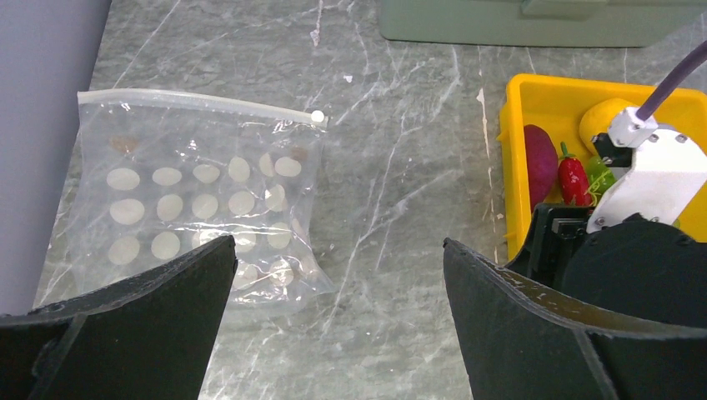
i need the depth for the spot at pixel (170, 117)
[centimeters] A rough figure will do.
44 centimeters

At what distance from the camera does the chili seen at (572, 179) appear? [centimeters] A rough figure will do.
42 centimeters

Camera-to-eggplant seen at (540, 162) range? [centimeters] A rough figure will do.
40 centimeters

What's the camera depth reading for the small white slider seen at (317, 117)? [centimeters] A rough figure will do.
45 centimeters

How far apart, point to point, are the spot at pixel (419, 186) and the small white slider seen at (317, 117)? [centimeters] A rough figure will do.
15 centimeters

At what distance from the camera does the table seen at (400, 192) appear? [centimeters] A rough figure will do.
43 centimeters

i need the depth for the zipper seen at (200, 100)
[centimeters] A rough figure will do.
45 centimeters

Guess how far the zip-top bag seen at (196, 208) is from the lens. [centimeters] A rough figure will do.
41 centimeters

